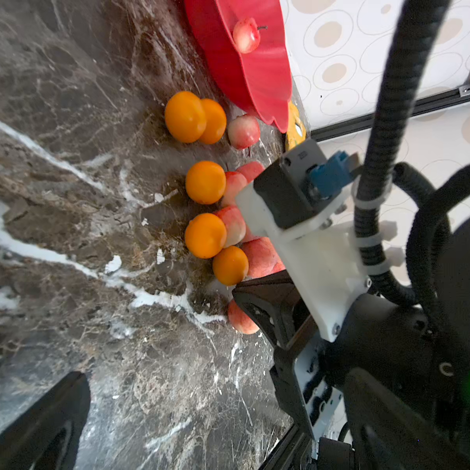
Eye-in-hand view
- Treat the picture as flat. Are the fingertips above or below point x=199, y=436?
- In the picture, the fingertips are above point x=199, y=436.
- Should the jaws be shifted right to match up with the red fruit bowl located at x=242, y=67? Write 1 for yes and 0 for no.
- 1
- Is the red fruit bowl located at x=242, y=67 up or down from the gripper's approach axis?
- Move the gripper up.
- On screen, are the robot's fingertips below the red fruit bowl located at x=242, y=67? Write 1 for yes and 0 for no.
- 1.
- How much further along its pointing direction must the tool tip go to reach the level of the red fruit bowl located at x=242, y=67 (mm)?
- 188 millimeters more.
